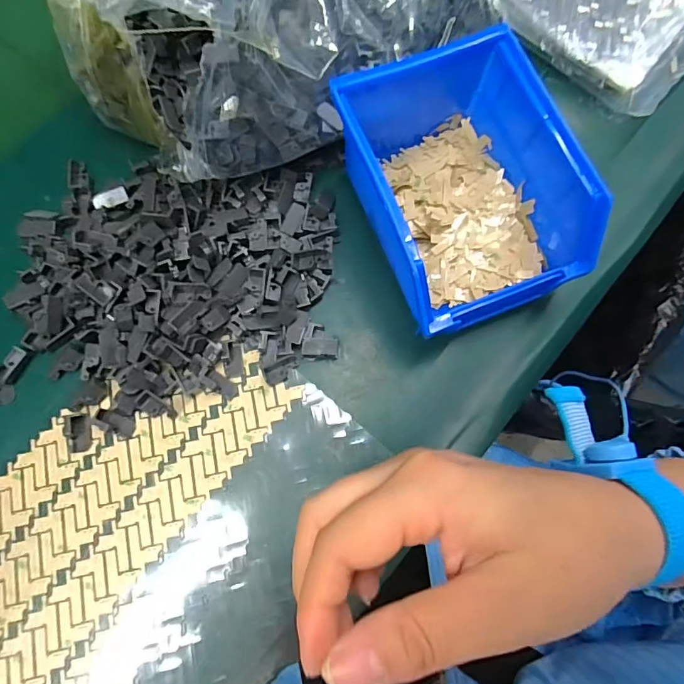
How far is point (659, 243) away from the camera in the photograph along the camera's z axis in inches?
19.81

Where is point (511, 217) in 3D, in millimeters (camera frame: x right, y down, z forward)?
(104, -76, 285)

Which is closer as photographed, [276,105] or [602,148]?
[276,105]

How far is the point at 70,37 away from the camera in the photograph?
0.887 feet

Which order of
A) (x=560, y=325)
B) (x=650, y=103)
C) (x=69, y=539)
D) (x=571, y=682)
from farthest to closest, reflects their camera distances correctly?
(x=650, y=103) > (x=560, y=325) > (x=69, y=539) > (x=571, y=682)

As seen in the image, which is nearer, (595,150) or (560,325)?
(560,325)

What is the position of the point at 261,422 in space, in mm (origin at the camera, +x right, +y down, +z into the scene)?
(-47, 47, 273)

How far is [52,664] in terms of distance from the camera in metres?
0.24

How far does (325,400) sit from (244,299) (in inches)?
3.03

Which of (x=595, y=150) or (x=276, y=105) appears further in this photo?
(x=595, y=150)

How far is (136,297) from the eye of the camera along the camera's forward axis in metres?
0.27

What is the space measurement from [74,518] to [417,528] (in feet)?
0.69

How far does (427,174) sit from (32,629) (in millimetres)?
345

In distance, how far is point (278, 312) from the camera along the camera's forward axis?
0.27 metres

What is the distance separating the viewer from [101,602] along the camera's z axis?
24.8cm

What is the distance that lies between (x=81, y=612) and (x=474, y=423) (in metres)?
0.24

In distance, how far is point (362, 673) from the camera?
0.421 ft

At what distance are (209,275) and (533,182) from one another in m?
0.20

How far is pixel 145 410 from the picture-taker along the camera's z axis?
26.9 centimetres

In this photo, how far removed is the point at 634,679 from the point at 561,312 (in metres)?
0.19

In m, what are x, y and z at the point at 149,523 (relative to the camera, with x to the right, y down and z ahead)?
(-0.107, 0.100, 0.257)

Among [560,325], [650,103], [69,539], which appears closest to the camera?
[69,539]

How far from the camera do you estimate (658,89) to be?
1.048 ft
